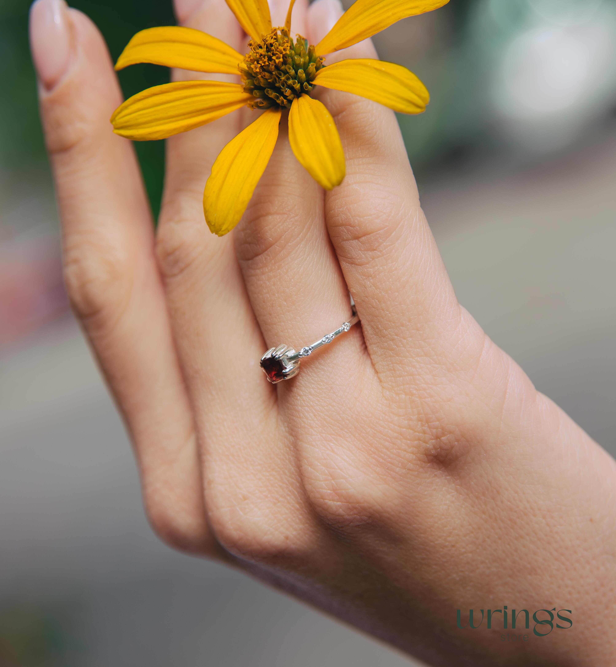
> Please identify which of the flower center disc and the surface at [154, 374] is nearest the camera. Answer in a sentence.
Of the flower center disc and the surface at [154, 374], the one in front from the camera's view is the flower center disc.
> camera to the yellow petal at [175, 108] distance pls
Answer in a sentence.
The yellow petal at [175, 108] appears at a camera distance of 4.9 inches.
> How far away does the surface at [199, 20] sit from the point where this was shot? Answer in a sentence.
In camera coordinates, the surface at [199, 20] has a depth of 6.1 inches.
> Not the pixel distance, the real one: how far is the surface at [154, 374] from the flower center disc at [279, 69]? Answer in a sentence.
The estimated distance from the flower center disc at [279, 69] to the surface at [154, 374] is 3.1 inches.
